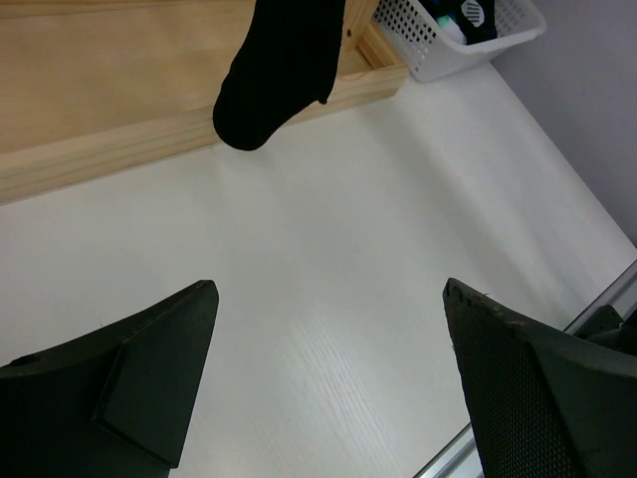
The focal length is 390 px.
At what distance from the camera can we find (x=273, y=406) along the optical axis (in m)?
0.36

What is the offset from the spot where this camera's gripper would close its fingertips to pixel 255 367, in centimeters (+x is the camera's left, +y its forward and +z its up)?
(6.7, 22.3, -10.4)

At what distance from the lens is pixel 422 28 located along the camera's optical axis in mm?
549

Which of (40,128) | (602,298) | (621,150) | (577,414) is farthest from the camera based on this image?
(621,150)

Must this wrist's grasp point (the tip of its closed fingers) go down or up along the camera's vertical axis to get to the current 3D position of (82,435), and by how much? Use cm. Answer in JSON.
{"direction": "down", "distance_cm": 1.7}

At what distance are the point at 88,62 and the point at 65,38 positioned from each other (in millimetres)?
40

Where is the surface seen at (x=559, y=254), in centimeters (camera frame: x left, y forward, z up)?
(-35.5, 57.9, -2.2)

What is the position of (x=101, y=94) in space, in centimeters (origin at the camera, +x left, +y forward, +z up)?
(24.8, 42.9, 16.2)

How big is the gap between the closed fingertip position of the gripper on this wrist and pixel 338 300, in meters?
0.28

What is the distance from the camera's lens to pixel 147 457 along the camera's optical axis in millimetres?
96

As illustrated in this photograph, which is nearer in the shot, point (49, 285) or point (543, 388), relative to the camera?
point (543, 388)

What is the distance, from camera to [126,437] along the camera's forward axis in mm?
86

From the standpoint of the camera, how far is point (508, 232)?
560 millimetres

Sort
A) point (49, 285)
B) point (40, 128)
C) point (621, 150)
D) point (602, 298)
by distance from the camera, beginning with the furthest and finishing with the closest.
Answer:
point (621, 150) → point (602, 298) → point (40, 128) → point (49, 285)

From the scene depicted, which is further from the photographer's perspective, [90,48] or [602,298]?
[602,298]

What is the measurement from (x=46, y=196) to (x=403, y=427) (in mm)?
421

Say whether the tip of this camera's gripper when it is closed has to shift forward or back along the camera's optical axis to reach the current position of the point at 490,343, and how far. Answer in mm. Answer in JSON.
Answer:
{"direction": "back", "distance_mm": 44}

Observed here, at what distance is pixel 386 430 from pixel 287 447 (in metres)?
0.10

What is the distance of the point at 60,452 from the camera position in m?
0.07

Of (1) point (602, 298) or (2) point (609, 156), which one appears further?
(2) point (609, 156)

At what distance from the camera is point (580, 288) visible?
1.851 ft

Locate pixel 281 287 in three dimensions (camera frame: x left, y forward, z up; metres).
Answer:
(0.045, 0.413, -0.051)

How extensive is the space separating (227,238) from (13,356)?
20.5 cm

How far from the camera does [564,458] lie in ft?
0.24

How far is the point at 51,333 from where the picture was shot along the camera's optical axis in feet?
1.08

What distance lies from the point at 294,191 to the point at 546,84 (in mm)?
551

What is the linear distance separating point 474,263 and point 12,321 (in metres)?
0.50
